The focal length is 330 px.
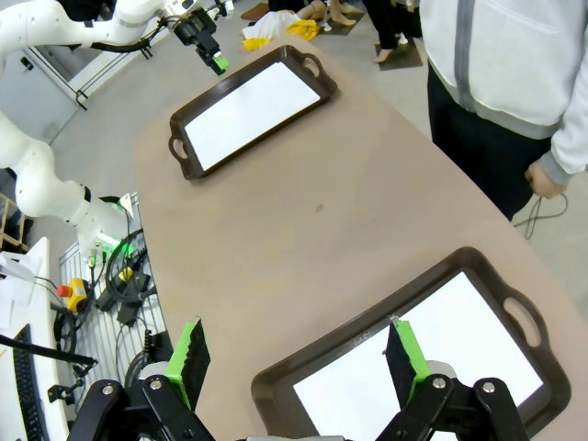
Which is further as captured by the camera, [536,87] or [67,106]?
[67,106]

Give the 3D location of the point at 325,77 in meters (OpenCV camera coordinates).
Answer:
(0.069, -0.342, 0.693)

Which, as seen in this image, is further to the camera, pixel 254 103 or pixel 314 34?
pixel 314 34

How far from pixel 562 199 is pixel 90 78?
15.681 ft

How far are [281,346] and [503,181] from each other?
572 millimetres

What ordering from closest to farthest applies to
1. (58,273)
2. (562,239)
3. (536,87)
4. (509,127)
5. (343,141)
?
1. (536,87)
2. (509,127)
3. (343,141)
4. (58,273)
5. (562,239)

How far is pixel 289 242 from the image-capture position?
56.7 cm

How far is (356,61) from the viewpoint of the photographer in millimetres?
2055

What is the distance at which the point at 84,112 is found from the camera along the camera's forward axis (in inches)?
130.94

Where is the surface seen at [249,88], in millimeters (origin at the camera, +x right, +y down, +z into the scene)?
(-118, -360, 793)

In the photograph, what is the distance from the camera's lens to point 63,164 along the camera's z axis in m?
2.899

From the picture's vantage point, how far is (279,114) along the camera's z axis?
0.710 meters

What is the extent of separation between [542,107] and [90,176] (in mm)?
3093

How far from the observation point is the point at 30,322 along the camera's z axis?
0.796m

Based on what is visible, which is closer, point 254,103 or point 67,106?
point 254,103

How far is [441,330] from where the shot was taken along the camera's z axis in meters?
0.416

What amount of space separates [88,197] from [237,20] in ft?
9.739

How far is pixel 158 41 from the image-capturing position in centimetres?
342.4

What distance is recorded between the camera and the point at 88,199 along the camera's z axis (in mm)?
789

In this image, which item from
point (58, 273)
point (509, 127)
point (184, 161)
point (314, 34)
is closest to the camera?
point (509, 127)

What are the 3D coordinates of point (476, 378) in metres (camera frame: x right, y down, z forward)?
(0.245, 0.203, 0.368)

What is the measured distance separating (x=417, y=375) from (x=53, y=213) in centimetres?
89.8

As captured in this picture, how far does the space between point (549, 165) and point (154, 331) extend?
36.91 inches
